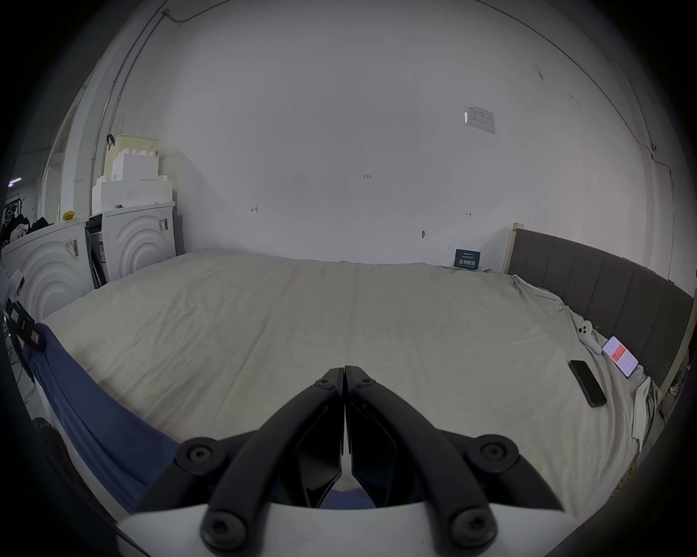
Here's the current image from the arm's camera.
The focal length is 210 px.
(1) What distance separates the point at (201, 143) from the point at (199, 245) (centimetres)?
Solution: 70.5 cm
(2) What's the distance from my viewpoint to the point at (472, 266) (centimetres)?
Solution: 112.9 cm
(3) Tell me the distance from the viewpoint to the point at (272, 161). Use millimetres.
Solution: 992 mm
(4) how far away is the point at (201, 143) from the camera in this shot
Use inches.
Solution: 37.0 in
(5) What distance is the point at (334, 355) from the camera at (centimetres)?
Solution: 37.4 cm
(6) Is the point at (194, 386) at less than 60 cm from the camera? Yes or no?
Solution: Yes
